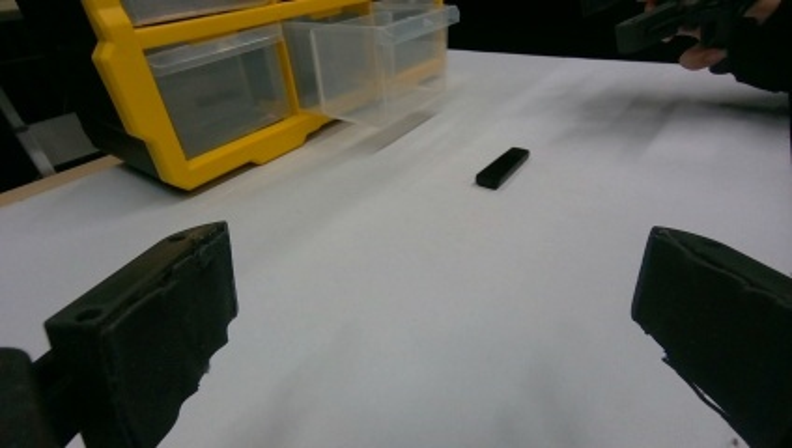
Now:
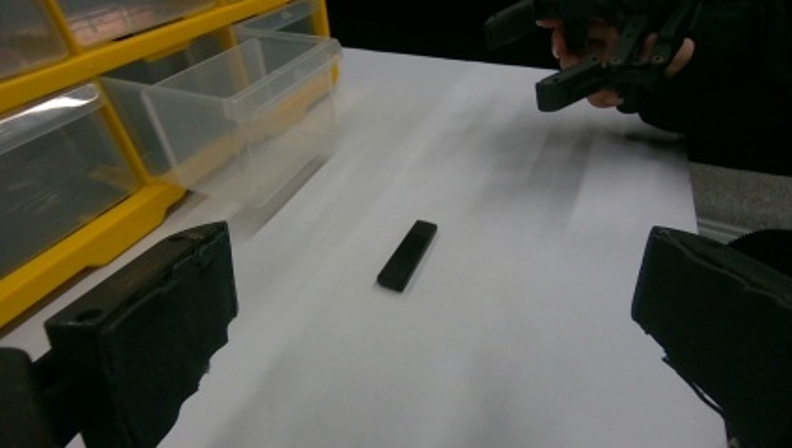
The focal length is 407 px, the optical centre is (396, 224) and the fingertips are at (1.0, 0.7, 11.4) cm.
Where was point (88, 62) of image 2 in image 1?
[278, 9]
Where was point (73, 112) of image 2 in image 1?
[257, 43]
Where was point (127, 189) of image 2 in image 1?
[281, 115]
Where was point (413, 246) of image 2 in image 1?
[508, 160]
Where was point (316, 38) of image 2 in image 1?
[435, 5]
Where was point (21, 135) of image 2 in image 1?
[216, 54]
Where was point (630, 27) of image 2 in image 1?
out of view
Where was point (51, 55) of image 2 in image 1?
[255, 1]
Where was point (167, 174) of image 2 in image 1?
[312, 107]
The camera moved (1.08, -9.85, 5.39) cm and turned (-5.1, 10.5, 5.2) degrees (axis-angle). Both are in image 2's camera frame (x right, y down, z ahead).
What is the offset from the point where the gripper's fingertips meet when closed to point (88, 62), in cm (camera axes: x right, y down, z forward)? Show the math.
In image 1: (278, 9)
Lens distortion: small
Corrected for the turn = (278, 9) rotated by (5.1, -10.5, -5.2) degrees = (158, -43)
Disparity in y = -43 - 62 = -105 px
Pixels from centre = -43 - 224 = -267 px
Depth = (focal length * move down - pixels from centre * move ahead) / disparity = (407 * (-9.85) - (-267) * 5.39) / (-105) = (-4008.95 - (-1439.13)) / (-105) = -2569.82 / (-105) = 24.5 cm
Right of the camera: about -18.7 cm
Down from the camera: about -9.9 cm
From the fingertips = (right, down, depth) - fingertips = (-18.7, -9.9, 24.5) - (1.0, 0.7, 11.4) = (-19.7, -10.6, 13.1) cm
Is that point where the fingertips would close? no
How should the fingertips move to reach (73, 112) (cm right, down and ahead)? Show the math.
In image 1: (257, 43)
Lens distortion: small
Corrected for the turn = (257, 43) rotated by (5.1, -10.5, -5.2) degrees = (137, -3)
Disparity in y = -3 - 112 = -115 px
Pixels from centre = -3 - 224 = -227 px
Depth = (focal length * move down - pixels from centre * move ahead) / disparity = (407 * (-9.85) - (-227) * 5.39) / (-115) = (-4008.95 - (-1223.53)) / (-115) = -2785.42 / (-115) = 24.2 cm
Right of the camera: about -19.4 cm
Down from the camera: about -6.7 cm
From the fingertips = (right, down, depth) - fingertips = (-19.4, -6.7, 24.2) - (1.0, 0.7, 11.4) = (-20.4, -7.4, 12.8) cm
Is that point where the fingertips would close? no
